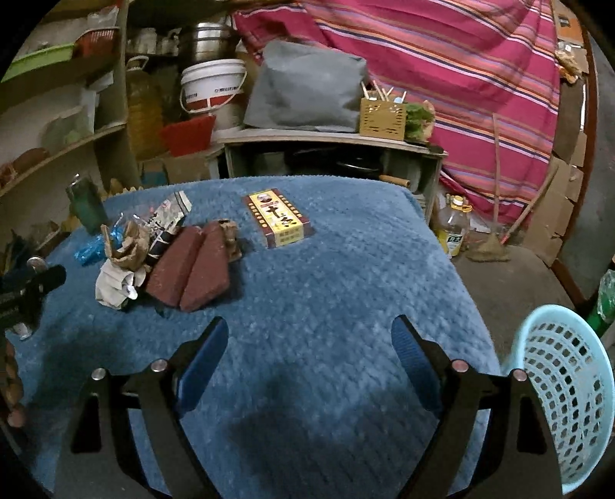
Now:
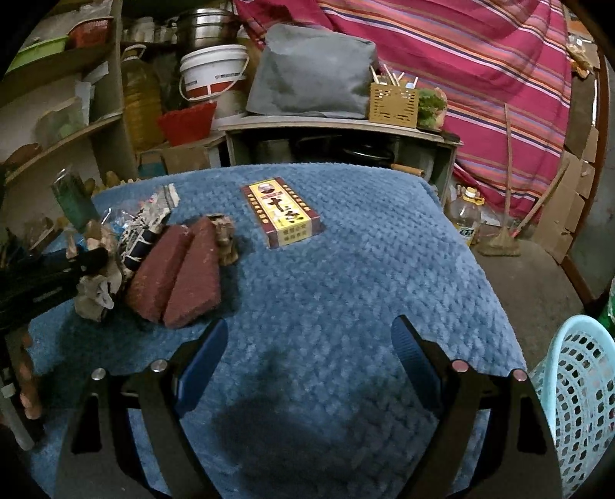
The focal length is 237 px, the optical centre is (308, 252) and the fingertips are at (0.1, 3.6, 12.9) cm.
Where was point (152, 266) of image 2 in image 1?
[169, 261]
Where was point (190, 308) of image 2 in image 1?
[204, 293]
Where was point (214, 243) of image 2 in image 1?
[223, 242]
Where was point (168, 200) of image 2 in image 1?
[181, 205]
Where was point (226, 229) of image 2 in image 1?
[233, 231]
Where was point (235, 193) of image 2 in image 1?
[237, 201]
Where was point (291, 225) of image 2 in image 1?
[286, 228]
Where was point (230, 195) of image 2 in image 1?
[232, 203]
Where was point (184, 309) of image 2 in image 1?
[198, 294]
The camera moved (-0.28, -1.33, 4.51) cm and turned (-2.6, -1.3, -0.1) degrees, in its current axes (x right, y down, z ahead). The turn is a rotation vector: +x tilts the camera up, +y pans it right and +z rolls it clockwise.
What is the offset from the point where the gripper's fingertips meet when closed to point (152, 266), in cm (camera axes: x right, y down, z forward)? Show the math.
Same point in image 1: (169, 261)
Lens distortion: too large to triangulate
Depth ≈ 17.0 cm
Right of the camera ≈ -13.3 cm
Down from the camera ≈ 1.2 cm
From the fingertips = (right, down, depth) - fingertips = (-13.3, 1.2, 17.0) - (0.1, 3.6, 12.9) = (-13.4, -2.4, 4.1) cm
If I closed now, would that point be between the fingertips? no
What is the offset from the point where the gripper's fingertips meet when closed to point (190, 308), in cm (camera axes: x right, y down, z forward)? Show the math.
Same point in image 1: (204, 293)
Lens distortion: too large to triangulate
Depth ≈ 15.3 cm
Right of the camera ≈ -8.5 cm
Down from the camera ≈ 4.1 cm
From the fingertips = (right, down, depth) - fingertips = (-8.5, 4.1, 15.3) - (0.1, 3.6, 12.9) = (-8.6, 0.5, 2.4) cm
If I closed now, would that point be between the fingertips? no
